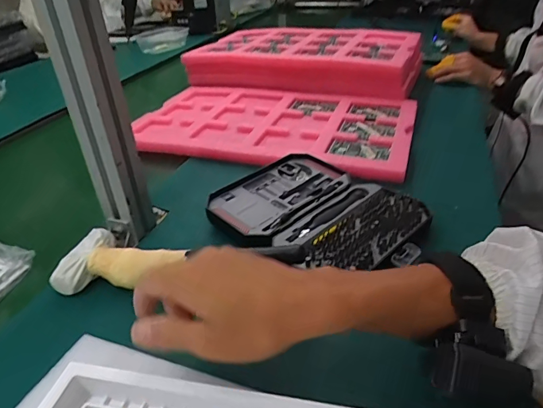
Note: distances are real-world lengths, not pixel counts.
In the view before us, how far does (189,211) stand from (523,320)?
38.8 cm

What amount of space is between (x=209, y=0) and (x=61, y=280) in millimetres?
1220

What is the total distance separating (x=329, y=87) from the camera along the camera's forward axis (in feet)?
2.862

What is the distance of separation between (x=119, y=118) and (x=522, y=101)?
85.4cm

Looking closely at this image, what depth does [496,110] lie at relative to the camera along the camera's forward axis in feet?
3.340

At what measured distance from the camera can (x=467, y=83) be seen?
0.922 metres

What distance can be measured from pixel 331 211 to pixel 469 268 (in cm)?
20.0

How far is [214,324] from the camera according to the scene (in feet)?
0.879

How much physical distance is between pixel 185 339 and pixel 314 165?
34.9 centimetres

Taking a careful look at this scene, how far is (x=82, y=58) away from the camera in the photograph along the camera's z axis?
37.0cm

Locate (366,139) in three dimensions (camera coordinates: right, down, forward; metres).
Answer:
(0.151, -0.102, 0.662)

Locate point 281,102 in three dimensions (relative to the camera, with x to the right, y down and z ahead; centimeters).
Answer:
(2.0, -19.8, 81.4)

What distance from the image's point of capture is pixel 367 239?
440 mm

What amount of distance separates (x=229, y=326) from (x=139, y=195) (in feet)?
0.840

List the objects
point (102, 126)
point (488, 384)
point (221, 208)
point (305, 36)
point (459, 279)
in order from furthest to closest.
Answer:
point (305, 36) > point (221, 208) > point (102, 126) > point (459, 279) > point (488, 384)

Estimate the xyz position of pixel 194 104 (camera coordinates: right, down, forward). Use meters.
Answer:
(-0.154, -0.198, 0.831)

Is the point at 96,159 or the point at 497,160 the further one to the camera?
the point at 497,160

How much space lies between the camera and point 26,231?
666 mm

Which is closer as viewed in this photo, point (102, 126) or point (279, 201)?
point (102, 126)

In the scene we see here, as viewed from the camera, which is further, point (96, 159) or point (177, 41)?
point (177, 41)

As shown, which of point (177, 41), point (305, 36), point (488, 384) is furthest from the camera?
point (177, 41)

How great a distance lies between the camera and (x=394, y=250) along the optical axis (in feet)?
1.396

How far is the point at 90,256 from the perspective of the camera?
1.344 ft
